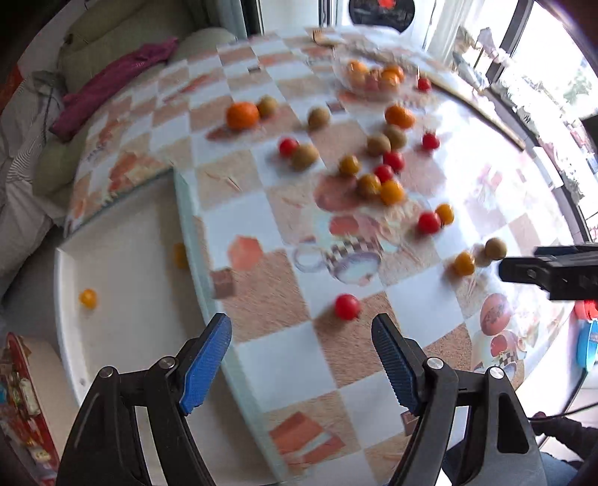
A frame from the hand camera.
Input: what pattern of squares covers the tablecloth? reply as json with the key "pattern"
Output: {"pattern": "checkered"}
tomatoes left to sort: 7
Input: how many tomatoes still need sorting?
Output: there are 7 tomatoes left to sort.
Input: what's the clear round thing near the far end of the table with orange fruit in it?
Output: a see-through bowl
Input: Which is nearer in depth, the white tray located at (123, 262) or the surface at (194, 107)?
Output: white tray located at (123, 262)
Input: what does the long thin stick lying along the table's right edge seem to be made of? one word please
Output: wood
